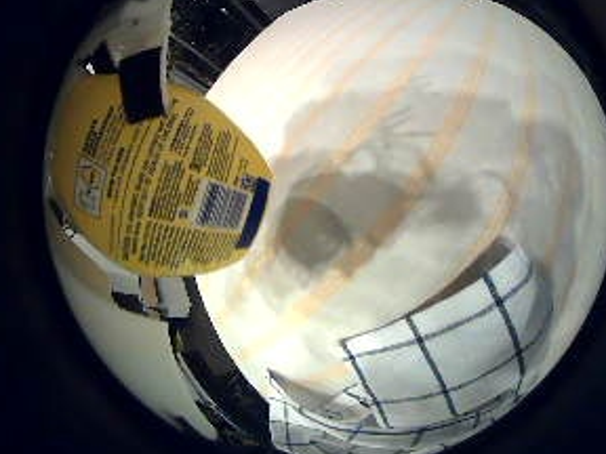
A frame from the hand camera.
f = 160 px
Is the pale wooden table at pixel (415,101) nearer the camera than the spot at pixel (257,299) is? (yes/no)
yes
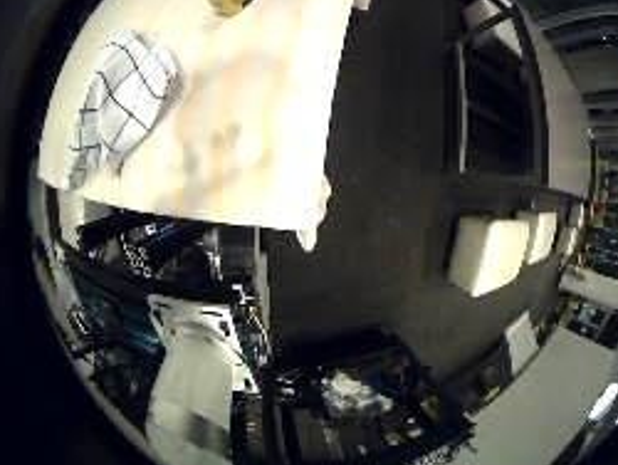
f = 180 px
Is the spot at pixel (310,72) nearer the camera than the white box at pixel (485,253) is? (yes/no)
yes
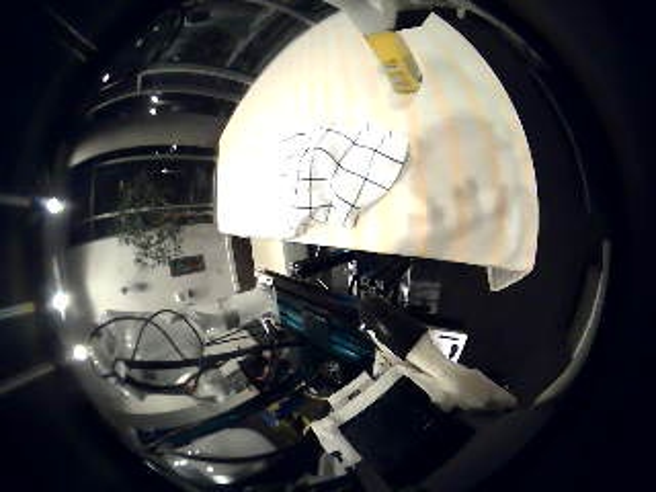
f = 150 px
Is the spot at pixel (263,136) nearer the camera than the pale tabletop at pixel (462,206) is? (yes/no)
no
